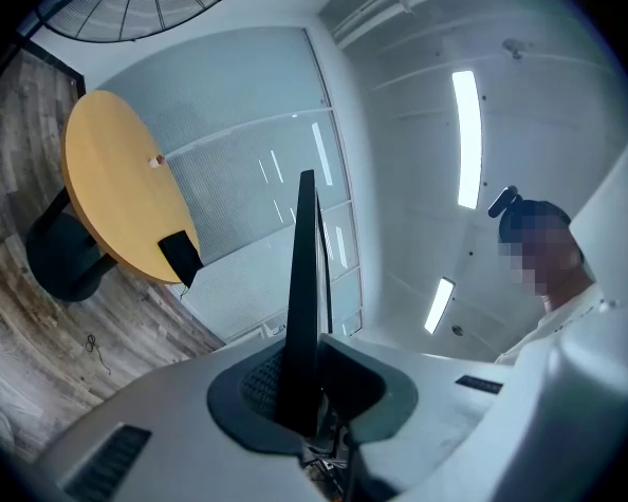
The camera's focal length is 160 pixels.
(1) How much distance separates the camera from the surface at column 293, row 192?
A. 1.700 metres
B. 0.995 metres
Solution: A
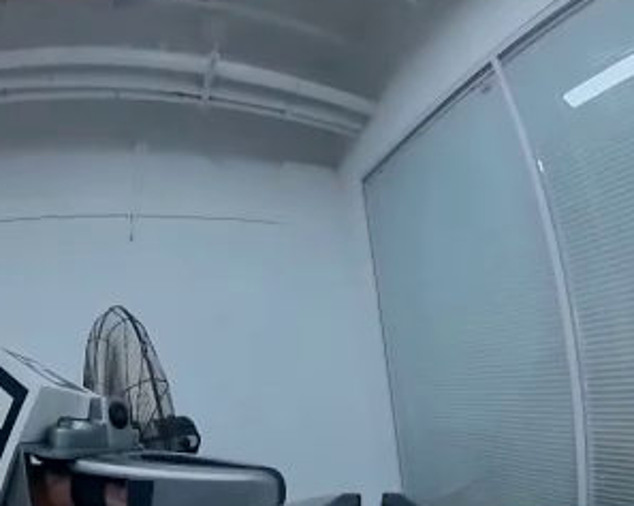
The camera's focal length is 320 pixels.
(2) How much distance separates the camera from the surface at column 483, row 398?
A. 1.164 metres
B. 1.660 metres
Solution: A
